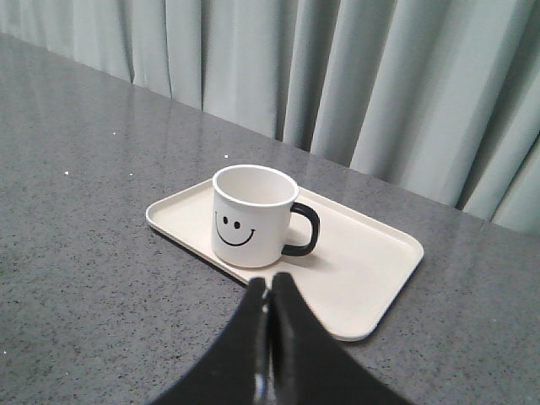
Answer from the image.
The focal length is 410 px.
**How wide is the mug, for grasping purposes?
1) 5 centimeters
2) 11 centimeters
3) 3 centimeters**
2

